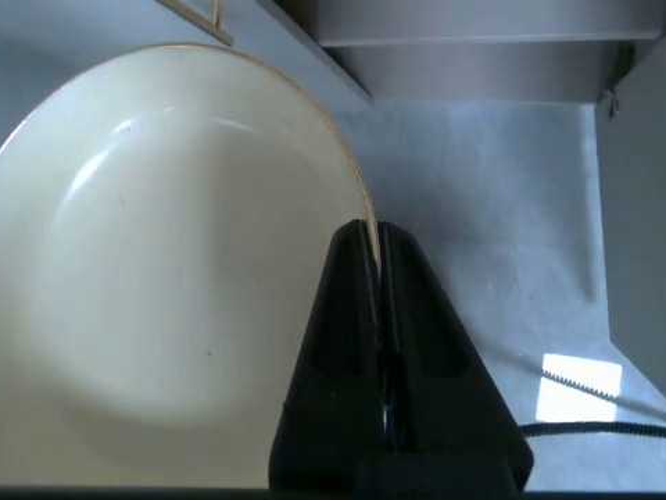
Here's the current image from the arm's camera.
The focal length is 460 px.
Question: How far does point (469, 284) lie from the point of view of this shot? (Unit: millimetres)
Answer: Around 939 mm

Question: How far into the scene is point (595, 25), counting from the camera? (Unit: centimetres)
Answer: Around 46.3 cm

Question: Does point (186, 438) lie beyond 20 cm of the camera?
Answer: No

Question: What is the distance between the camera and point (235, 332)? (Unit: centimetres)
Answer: Around 18.1 cm

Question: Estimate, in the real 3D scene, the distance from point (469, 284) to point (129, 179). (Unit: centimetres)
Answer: Around 84.2 cm

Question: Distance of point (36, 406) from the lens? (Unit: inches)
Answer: Around 6.5 in

